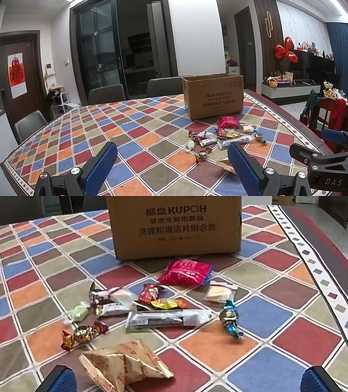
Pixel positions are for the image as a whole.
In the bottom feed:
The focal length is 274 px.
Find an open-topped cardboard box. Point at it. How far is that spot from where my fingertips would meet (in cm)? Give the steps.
Where the fingertips would meet: at (191, 360), depth ≈ 12.9 cm
Open-topped cardboard box: at (174, 213), depth ≈ 44.5 cm
Ahead = object depth - fingertip depth = 44.5 - 12.9 = 31.6 cm
Right of the fingertips ≈ -2.6 cm
Down from the fingertips ≈ -15.7 cm
Straight-line distance = sqrt(ahead^2 + right^2 + down^2) = sqrt(31.6^2 + (-2.6)^2 + (-15.7)^2) = 35.4 cm
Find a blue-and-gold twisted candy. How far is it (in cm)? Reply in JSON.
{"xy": [230, 319], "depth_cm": 31.3}
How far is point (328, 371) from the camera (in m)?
0.25
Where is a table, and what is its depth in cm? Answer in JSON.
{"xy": [278, 348], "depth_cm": 28.8}
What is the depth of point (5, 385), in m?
0.25
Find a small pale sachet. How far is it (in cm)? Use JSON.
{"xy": [220, 291], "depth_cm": 37.6}
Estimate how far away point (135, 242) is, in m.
0.47
